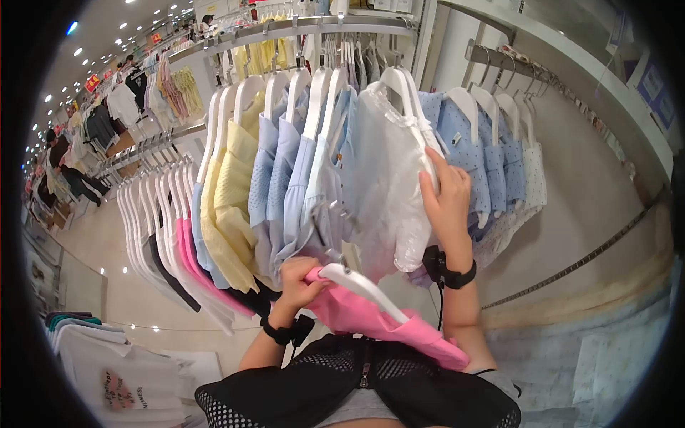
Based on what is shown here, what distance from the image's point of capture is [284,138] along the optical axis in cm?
30.8

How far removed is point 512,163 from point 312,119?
16.16 inches

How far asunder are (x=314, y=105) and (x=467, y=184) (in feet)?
0.874

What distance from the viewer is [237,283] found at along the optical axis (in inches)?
15.27

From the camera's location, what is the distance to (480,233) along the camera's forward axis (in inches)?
19.91

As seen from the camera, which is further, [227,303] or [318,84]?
[227,303]

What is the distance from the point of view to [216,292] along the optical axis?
17.67 inches

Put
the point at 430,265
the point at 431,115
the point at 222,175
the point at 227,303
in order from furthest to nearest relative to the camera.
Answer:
the point at 227,303 → the point at 431,115 → the point at 430,265 → the point at 222,175

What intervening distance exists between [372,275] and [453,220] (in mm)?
417

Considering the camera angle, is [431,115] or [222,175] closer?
[222,175]

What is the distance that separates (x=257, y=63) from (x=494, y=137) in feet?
8.152

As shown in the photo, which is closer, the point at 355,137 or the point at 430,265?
the point at 430,265

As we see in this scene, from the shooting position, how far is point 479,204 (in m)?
0.335

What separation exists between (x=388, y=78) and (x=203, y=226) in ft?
1.299

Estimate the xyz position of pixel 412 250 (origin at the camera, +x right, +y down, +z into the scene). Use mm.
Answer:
(97, 73, 353)

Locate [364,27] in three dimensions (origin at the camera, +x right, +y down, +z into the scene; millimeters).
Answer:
(14, -261, 239)

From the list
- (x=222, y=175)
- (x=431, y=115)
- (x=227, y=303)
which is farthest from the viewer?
(x=227, y=303)

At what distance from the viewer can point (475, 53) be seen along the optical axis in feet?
0.787

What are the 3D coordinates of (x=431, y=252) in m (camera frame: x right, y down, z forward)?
(0.127, 0.075, 0.342)

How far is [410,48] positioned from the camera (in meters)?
0.914

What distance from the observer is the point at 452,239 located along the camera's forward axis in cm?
28.8

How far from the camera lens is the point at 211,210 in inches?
10.84

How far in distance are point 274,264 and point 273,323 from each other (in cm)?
11.3
